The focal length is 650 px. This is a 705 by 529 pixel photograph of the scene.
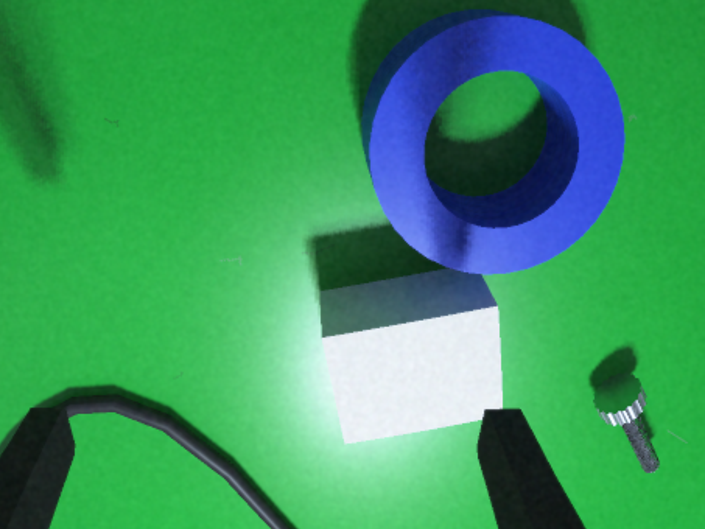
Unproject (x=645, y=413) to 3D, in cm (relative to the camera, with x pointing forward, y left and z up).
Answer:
(18.1, -8.9, -4.5)

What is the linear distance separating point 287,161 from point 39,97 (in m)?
0.058

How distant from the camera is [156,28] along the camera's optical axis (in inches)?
4.98

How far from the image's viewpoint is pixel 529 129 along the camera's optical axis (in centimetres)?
14.2

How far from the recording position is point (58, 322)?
155 millimetres

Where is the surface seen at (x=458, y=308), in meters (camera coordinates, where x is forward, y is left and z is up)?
(0.138, -0.023, -0.009)

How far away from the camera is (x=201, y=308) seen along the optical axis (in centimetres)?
15.6

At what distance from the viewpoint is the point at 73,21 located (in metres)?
0.124

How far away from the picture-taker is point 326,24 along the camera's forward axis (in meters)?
0.129

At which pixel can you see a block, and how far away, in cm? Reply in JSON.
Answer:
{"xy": [411, 353], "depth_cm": 14.0}

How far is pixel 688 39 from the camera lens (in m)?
0.134

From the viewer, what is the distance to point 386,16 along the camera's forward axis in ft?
0.424

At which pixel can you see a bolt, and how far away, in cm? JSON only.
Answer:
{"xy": [624, 408], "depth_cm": 16.2}
